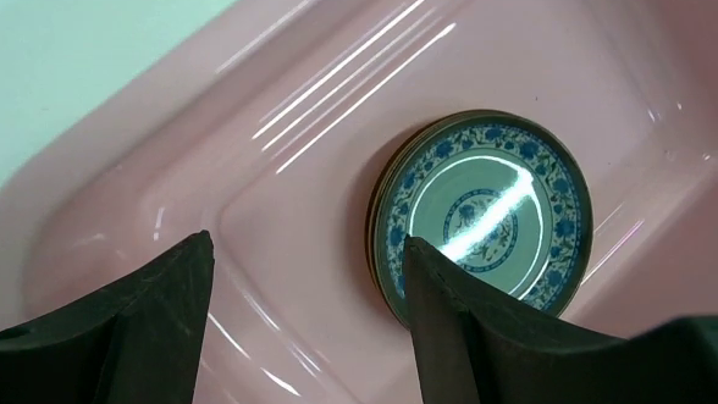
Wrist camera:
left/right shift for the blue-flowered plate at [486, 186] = 10.5 centimeters right
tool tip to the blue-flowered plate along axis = 11.1 centimeters
